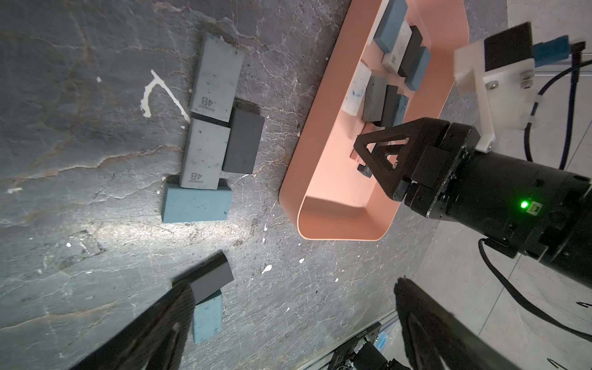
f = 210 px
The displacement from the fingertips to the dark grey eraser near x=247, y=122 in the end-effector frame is 3.5 cm left, 5.3 cm up and 9.1 cm forward.
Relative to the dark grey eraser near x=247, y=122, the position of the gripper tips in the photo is lower.
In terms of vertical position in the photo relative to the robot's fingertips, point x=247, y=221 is further up.
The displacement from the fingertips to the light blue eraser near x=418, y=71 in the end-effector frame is 15.6 cm right, 8.1 cm up and 22.7 cm forward.
